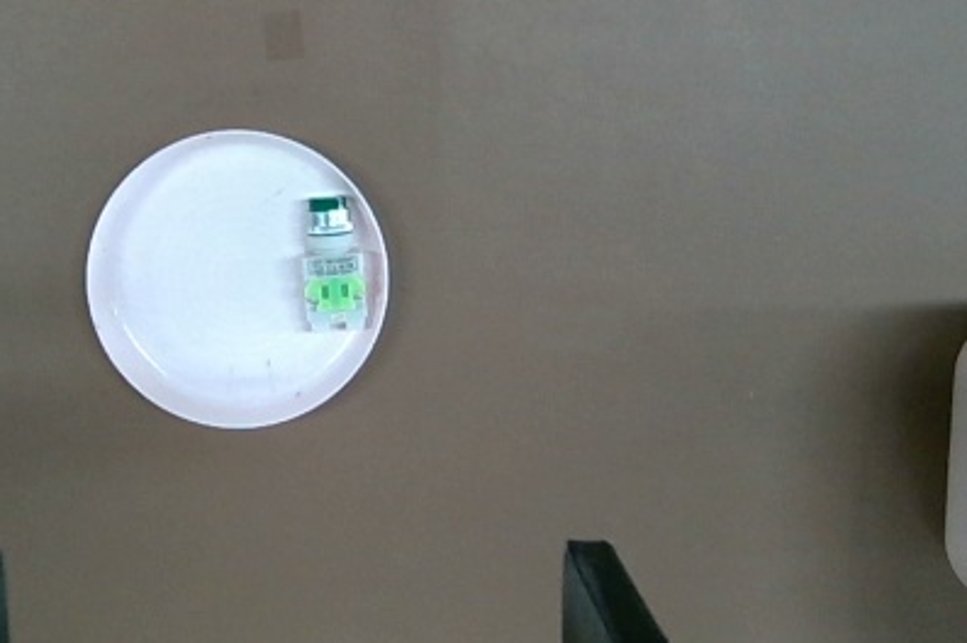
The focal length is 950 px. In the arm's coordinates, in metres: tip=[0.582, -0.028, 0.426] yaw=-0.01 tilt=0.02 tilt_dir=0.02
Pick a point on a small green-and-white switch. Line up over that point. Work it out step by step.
Small green-and-white switch: pixel (332, 274)
Going straight down, the gripper lands at: (320, 251)
Error right in the picture ≈ 0.007 m
Error up in the picture ≈ -0.013 m
Picture right, in the arm's axes = (cos(yaw), sin(yaw)) = (cos(-0.01), sin(-0.01)) = (1.000, -0.010)
Picture up, in the arm's axes = (-sin(yaw), cos(yaw)) = (0.010, 1.000)
Move = error right × picture right + error up × picture up = 0.007 × (1.000, -0.010) + (-0.013) × (0.010, 1.000) = (0.007, -0.013) m
Goal = tip + move = (0.582, -0.028) + (0.007, -0.013) = (0.589, -0.041) m
Distance to move = √(0.007² + (-0.013)²) = 0.015 m
Lined up before moving (within 0.02 m)? 0.015 < 0.02, so yes
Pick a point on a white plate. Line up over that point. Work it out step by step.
White plate: pixel (200, 320)
Going straight down, the gripper lands at: (320, 251)
Error right in the picture ≈ -0.077 m
Error up in the picture ≈ -0.044 m
Picture right, in the arm's axes = (cos(yaw), sin(yaw)) = (cos(-0.01), sin(-0.01)) = (1.000, -0.010)
Picture up, in the arm's axes = (-sin(yaw), cos(yaw)) = (0.010, 1.000)
Move = error right × picture right + error up × picture up = -0.077 × (1.000, -0.010) + (-0.044) × (0.010, 1.000) = (-0.077, -0.043) m
Goal = tip + move = (0.582, -0.028) + (-0.077, -0.043) = (0.505, -0.071) m
Distance to move = √((-0.077)² + (-0.043)²) = 0.088 m
Lined up before moving (within 0.02 m)? 0.088 ≥ 0.02, so no
